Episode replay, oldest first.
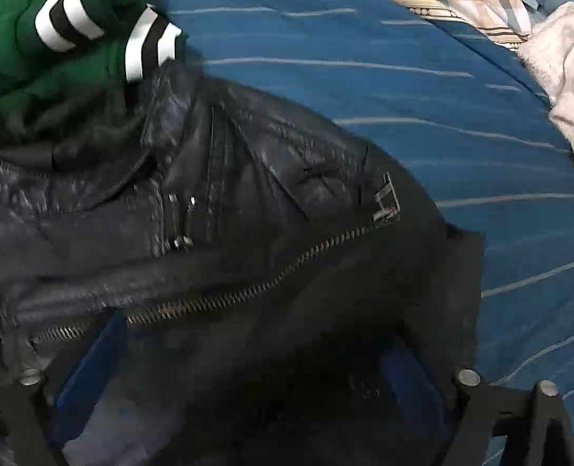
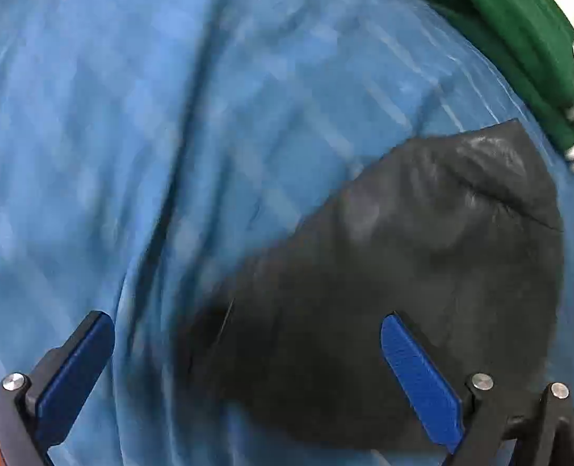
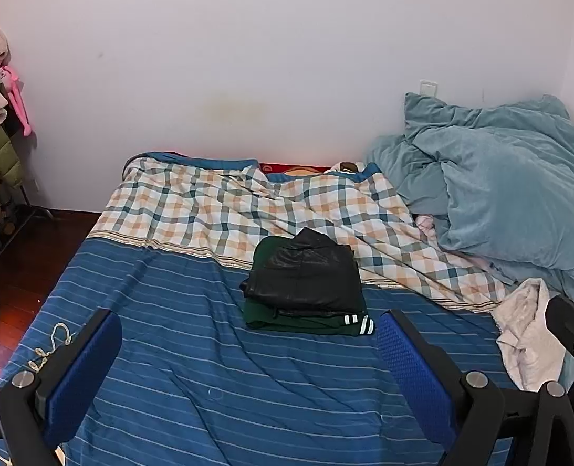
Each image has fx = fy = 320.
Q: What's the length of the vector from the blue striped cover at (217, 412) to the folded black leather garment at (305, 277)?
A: 401 mm
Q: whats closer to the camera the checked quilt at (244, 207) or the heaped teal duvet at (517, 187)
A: the heaped teal duvet
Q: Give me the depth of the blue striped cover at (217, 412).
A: 630 mm
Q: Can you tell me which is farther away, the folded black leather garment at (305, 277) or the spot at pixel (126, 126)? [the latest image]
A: the spot at pixel (126, 126)
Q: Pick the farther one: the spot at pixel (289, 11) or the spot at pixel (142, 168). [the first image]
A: the spot at pixel (289, 11)
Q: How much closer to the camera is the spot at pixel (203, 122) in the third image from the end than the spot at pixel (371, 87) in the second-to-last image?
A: 75 mm
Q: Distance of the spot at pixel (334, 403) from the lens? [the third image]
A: 668 mm
